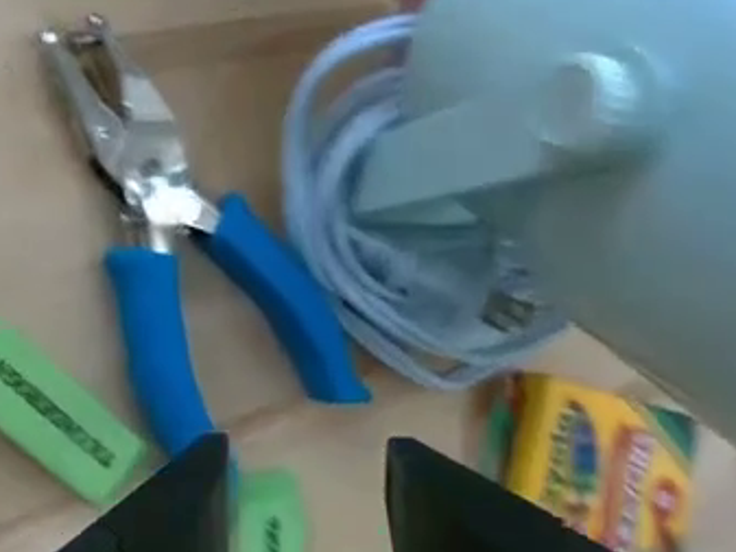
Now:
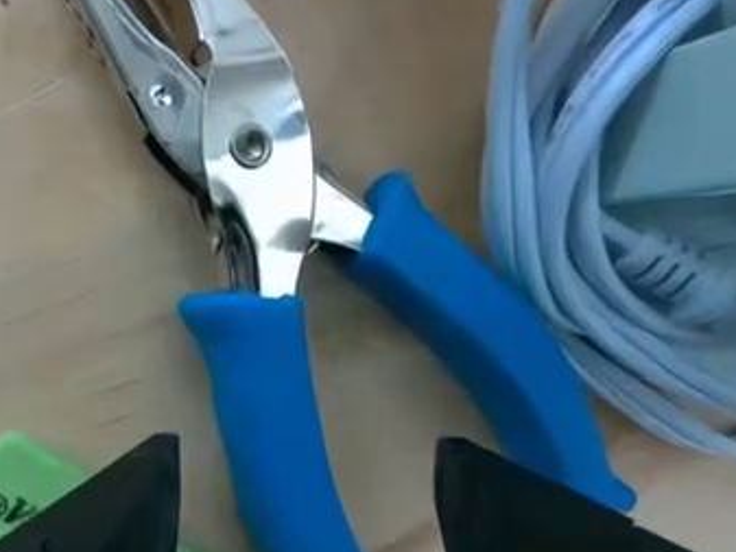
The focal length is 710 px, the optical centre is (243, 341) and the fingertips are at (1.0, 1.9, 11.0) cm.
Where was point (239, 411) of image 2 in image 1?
[137, 321]
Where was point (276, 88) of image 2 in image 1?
[169, 137]
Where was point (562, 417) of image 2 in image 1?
[331, 352]
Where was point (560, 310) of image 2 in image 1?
[327, 280]
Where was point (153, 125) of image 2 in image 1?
[97, 151]
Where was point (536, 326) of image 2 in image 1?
[313, 288]
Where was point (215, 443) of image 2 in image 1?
[120, 342]
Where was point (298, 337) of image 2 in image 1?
[174, 279]
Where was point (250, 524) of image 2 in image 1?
[138, 391]
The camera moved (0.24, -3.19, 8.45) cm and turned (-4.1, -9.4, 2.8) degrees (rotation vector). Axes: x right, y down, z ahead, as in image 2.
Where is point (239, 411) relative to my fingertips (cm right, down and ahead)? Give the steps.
In image 1: (137, 321)
Lens distortion: small
With the camera's turn undone = (137, 321) rotated by (4.1, 9.4, -2.8) degrees = (252, 273)
Shift in y = 273 - 411 = -138 px
Pixels from centre = 273 - 341 = -68 px
Depth = (focal length * move down - pixels from centre * move ahead) / shift = (710 * (-3.19) - (-68) * 8.45) / (-138) = (-2264.9 - (-574.6)) / (-138) = -1690.3 / (-138) = 12.2 cm
Right of the camera = (x - centre x) * depth / focal length = (239 - 243) * 12.2 / 710 = -0.1 cm
Down from the camera = (y - centre y) * depth / focal length = (411 - 341) * 12.2 / 710 = 1.2 cm
Offset = (right, down, depth) - fingertips = (-0.1, 1.2, 12.2) - (1.0, 1.9, 11.0) = (-1.1, -0.7, 1.2) cm
Between the fingers? maybe
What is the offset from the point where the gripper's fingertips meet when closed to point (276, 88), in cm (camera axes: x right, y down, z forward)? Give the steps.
In image 1: (169, 137)
Lens distortion: small
With the camera's turn undone = (169, 137) rotated by (4.1, 9.4, -2.8) degrees = (274, 83)
Shift in y = 83 - 88 = -5 px, too small to triangulate
Depth: about 11.5 cm
Right of the camera = (x - centre x) * depth / focal length = (276 - 243) * 11.5 / 710 = 0.5 cm
Down from the camera = (y - centre y) * depth / focal length = (88 - 341) * 11.5 / 710 = -4.1 cm
Offset = (right, down, depth) - fingertips = (0.5, -4.1, 11.5) - (1.0, 1.9, 11.0) = (-0.5, -6.0, 0.5) cm
Between the fingers? no
